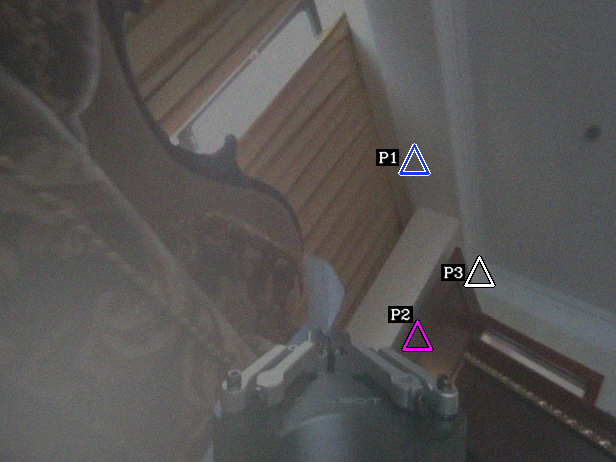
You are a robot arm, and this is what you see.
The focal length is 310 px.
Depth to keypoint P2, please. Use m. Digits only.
2.48
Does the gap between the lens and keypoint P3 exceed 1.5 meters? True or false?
True
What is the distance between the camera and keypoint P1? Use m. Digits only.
2.86
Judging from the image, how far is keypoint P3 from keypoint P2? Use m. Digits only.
1.33
